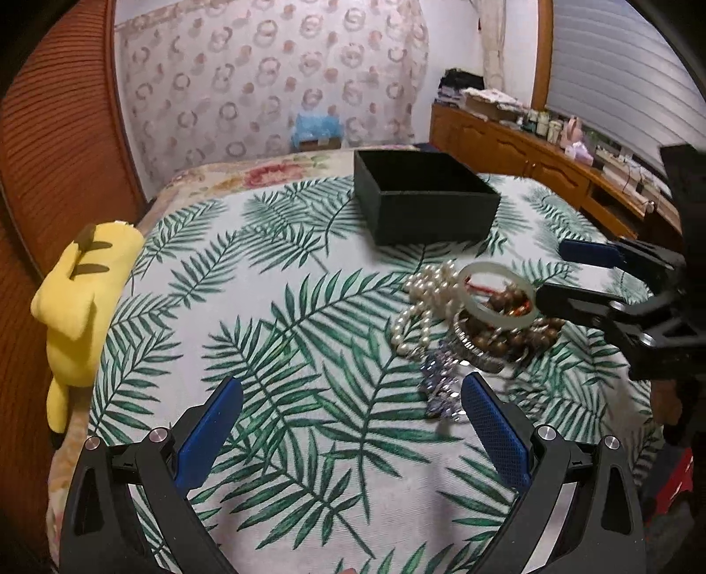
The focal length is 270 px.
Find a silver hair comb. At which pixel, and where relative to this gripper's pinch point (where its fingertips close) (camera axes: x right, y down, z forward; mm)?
(441, 388), offset (53, 18, 20)

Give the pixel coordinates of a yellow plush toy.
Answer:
(84, 300)

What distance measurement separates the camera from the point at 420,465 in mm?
128

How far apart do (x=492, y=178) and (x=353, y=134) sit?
1857 mm

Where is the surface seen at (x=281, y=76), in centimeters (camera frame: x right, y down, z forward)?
(-50.7, -160.2, 140.5)

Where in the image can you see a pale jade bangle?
[498, 294]

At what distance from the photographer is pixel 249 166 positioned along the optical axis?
116.6 centimetres

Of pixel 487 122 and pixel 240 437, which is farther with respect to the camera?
pixel 487 122

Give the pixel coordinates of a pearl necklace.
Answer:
(423, 309)

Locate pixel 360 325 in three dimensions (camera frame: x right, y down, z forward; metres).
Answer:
(0.006, 0.018, 0.194)

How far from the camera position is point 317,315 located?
19.9 centimetres

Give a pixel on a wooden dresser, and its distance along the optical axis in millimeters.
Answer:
(551,164), 1003 millimeters

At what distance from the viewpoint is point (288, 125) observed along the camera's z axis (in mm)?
1702

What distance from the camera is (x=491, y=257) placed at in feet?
0.813

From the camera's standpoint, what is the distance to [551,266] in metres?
0.244

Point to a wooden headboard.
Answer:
(57, 155)

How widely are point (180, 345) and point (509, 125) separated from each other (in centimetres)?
193.5

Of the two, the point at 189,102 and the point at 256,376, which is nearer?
the point at 256,376

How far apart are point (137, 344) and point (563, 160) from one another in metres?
1.640

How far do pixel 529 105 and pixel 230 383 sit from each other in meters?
2.292

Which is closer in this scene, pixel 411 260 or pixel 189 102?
pixel 411 260

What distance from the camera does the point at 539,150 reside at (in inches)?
41.15

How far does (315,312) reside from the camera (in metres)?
0.202
